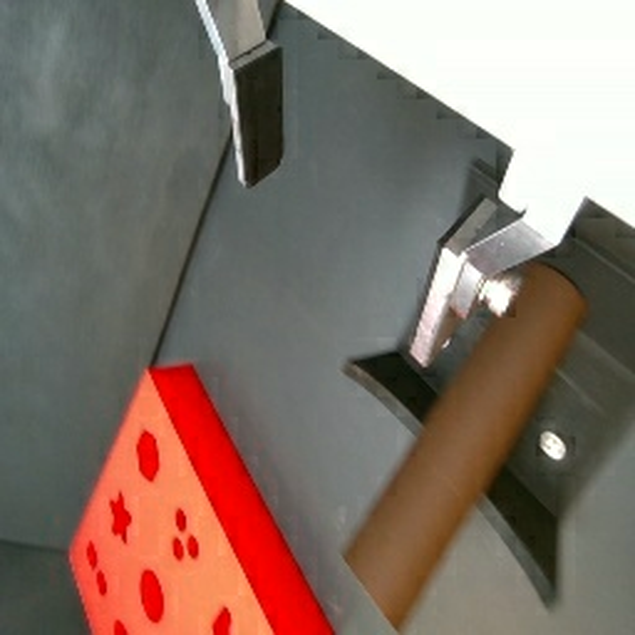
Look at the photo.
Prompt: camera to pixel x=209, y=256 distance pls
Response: Approx. 37.4cm.

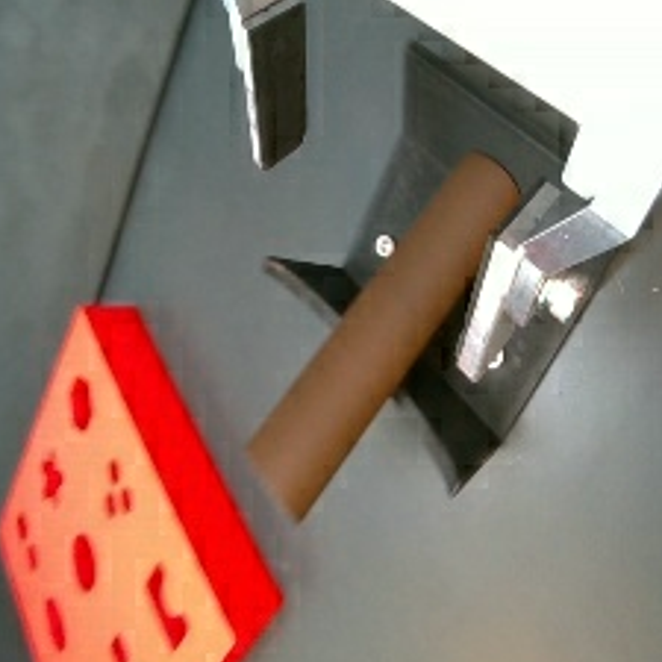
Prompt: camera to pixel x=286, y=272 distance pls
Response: Approx. 22.7cm.

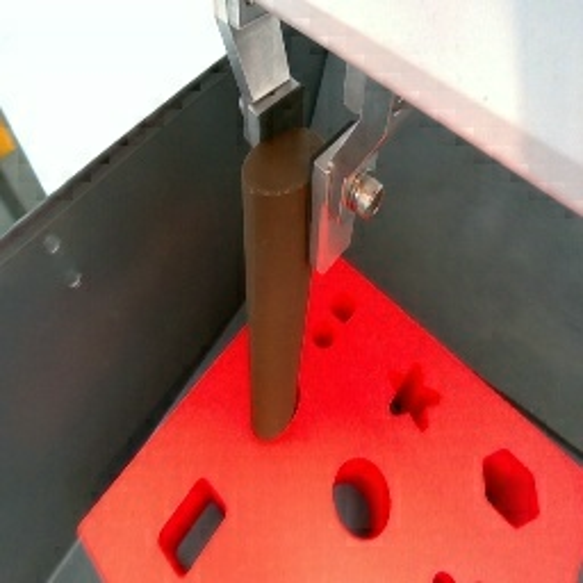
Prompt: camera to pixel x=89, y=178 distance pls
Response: Approx. 19.8cm.

